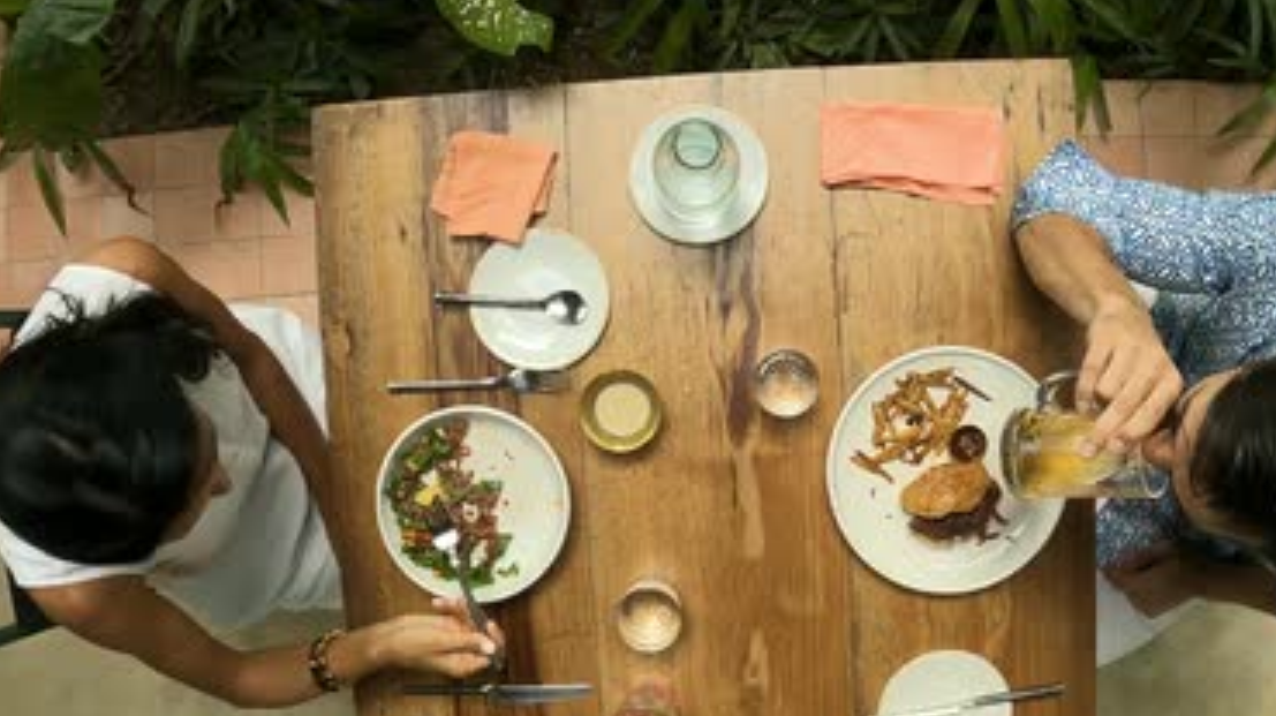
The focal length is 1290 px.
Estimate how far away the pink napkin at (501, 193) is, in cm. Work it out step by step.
Edge pixels: (432, 186), (550, 186)
Real span ~ 16.2 cm
Span in the image = 550 - 432 = 118 px
Distance = focal length * real span / span in the image = 1290 * 16.2 / 118 = 177.1 cm
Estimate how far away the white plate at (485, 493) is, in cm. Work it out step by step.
Edge pixels: (478, 404), (478, 603)
Real span ~ 27.8 cm
Span in the image = 603 - 404 = 199 px
Distance = focal length * real span / span in the image = 1290 * 27.8 / 199 = 180.2 cm
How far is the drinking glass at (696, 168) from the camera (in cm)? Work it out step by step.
Edge pixels: (696, 116), (696, 220)
Real span ~ 14.2 cm
Span in the image = 220 - 116 = 104 px
Distance = focal length * real span / span in the image = 1290 * 14.2 / 104 = 176.1 cm
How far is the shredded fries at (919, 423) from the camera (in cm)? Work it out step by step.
Edge pixels: (953, 369), (876, 474)
Real span ~ 18.1 cm
Span in the image = sqrt((953 - 876)**2 + (474 - 369)**2) = 130 px
Distance = focal length * real span / span in the image = 1290 * 18.1 / 130 = 179.6 cm
